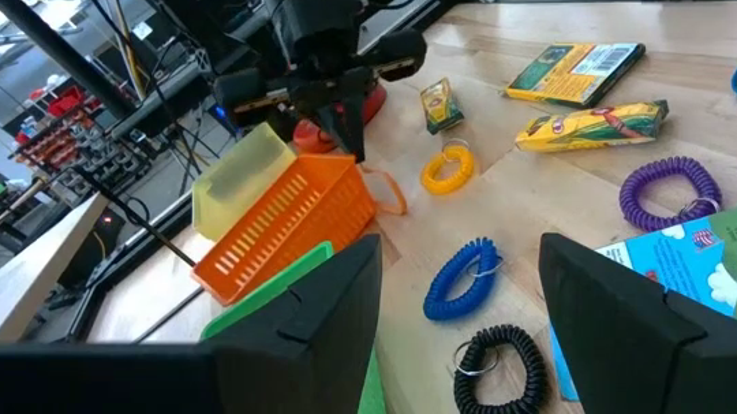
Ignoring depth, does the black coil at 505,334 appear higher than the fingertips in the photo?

no

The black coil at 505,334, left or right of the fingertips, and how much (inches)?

right: 1.3 in

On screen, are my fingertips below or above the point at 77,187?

below

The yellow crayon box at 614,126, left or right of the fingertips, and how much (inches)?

right: 4.3 in

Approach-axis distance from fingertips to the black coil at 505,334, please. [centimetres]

roughly 8.9 cm

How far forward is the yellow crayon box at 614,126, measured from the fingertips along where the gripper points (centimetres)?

roughly 17.3 cm

